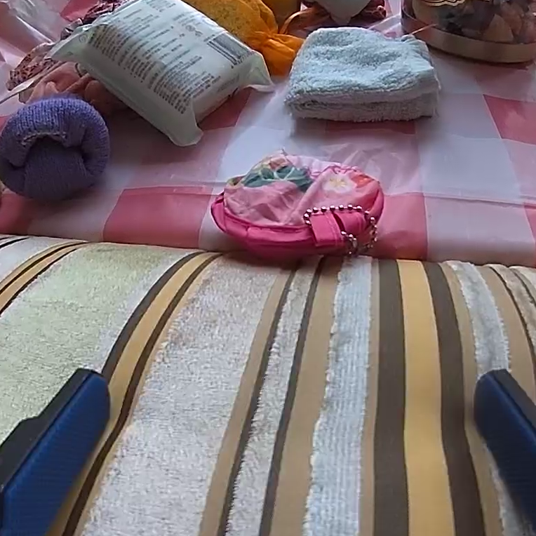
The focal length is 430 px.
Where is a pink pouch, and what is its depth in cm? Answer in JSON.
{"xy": [294, 203], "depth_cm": 18.0}
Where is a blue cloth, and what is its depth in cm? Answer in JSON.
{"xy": [52, 146], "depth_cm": 21.1}
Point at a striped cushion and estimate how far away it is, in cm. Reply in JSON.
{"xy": [290, 530], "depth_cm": 7.9}
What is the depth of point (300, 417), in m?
0.10
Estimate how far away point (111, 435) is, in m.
0.10
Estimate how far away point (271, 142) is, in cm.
25.1
